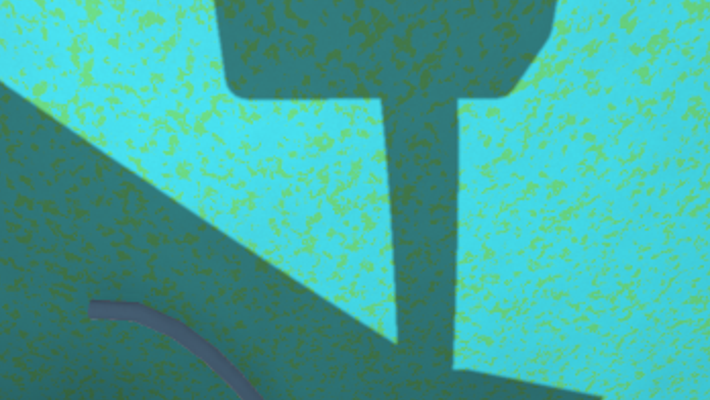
point (7, 90) camera distance	9.2 centimetres.
range to point (33, 192)	10.2 centimetres.
point (419, 21) depth from viewpoint	10.5 centimetres.
point (176, 233) camera depth	11.5 centimetres.
point (221, 288) or point (541, 386) nearer camera	Point (221, 288).
